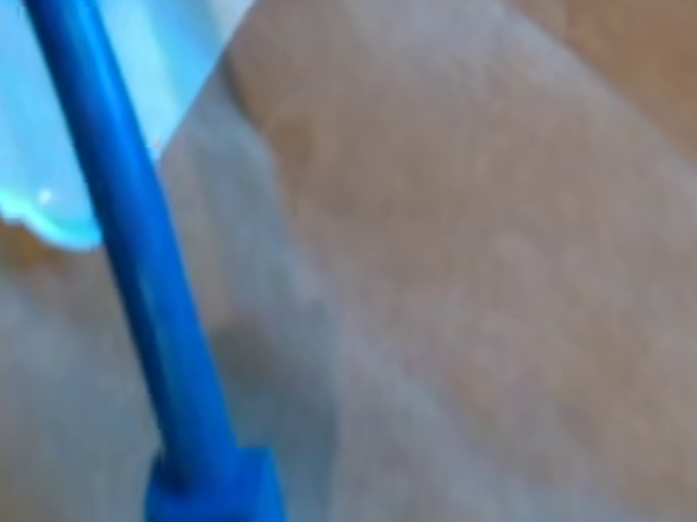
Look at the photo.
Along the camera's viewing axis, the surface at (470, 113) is 0.13 metres out.
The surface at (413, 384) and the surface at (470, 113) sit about 0.03 metres from each other.
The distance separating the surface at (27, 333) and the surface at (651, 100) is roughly 0.07 metres.
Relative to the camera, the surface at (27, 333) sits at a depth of 0.14 metres.
